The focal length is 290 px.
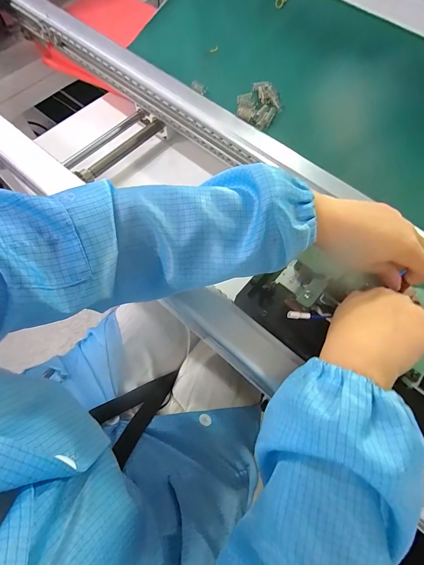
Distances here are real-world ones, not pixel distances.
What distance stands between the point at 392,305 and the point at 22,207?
0.32 metres

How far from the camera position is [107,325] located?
551mm

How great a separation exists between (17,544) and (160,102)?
1.892 feet

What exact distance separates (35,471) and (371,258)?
12.31 inches

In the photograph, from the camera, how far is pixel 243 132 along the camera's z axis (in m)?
0.45

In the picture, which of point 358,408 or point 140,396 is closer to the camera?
point 358,408

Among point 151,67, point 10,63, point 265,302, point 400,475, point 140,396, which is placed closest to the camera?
point 400,475

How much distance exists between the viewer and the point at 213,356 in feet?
1.74

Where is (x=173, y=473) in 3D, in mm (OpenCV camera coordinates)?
(-52, 256, 384)

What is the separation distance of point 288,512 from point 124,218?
0.26 m

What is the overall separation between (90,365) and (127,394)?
104 mm

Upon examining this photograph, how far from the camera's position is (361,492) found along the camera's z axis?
0.20 metres

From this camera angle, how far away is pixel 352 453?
0.586 ft

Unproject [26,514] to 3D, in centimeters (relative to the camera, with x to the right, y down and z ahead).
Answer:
(-10.5, 13.1, 16.2)

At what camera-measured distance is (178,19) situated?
528 mm

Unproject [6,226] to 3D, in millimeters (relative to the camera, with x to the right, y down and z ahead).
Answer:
(-154, -42, 215)

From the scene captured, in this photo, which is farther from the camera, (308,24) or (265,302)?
(308,24)

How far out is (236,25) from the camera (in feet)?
1.71

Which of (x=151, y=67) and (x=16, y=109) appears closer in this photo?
(x=151, y=67)

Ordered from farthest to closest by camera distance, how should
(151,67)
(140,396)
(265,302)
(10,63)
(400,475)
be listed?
(10,63) > (151,67) > (140,396) > (265,302) > (400,475)

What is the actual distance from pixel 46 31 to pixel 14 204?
0.60 metres

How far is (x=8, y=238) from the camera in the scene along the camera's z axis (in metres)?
0.21

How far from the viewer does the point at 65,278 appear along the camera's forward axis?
0.23 meters
